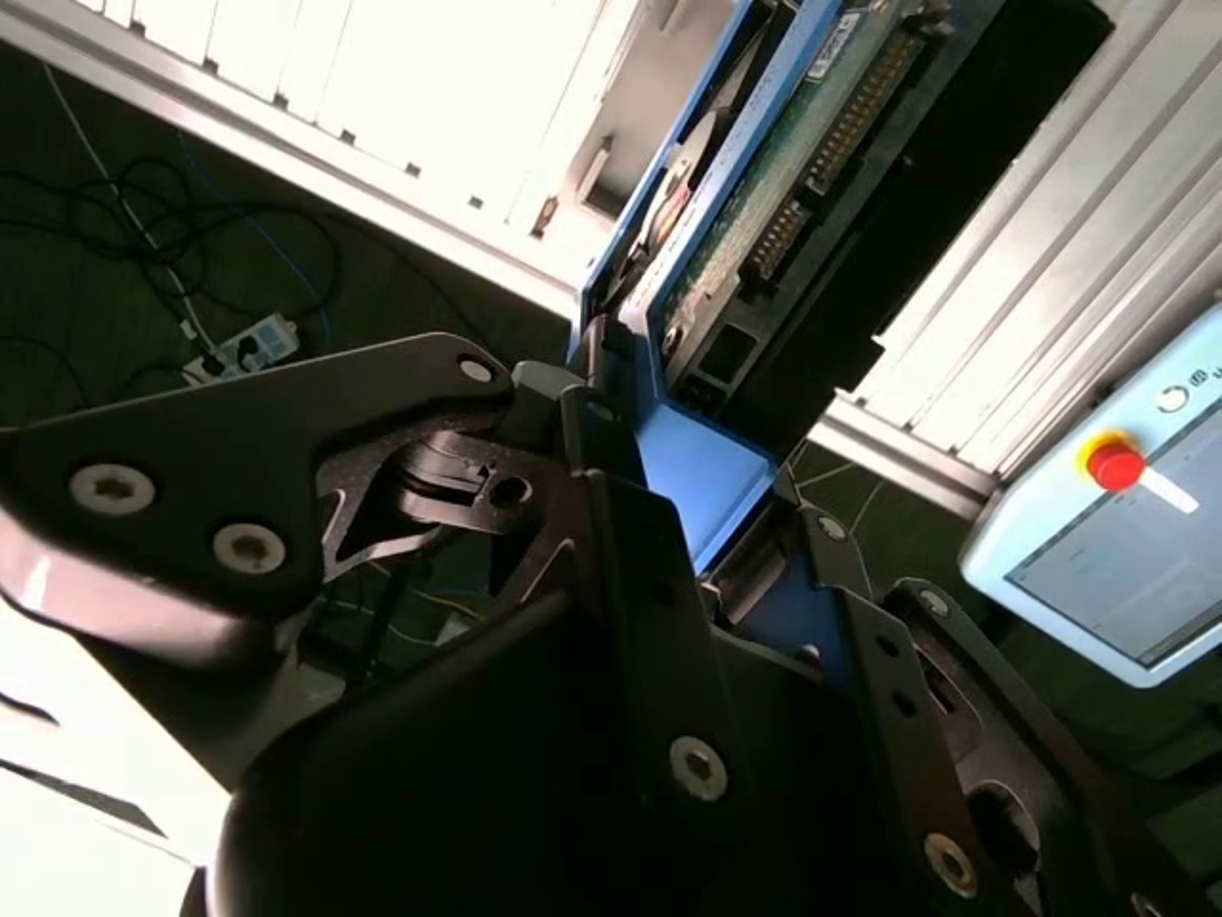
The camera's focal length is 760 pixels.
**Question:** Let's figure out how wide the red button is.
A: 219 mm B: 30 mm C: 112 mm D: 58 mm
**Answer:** B

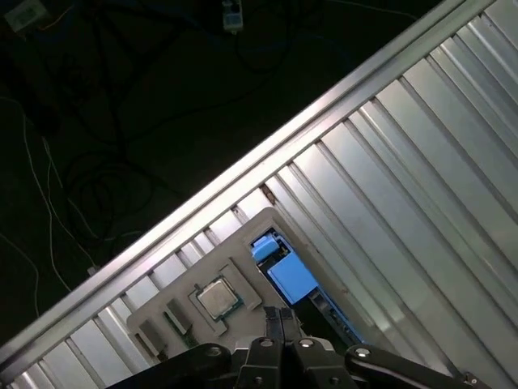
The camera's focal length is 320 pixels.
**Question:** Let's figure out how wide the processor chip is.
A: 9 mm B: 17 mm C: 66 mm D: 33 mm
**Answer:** D

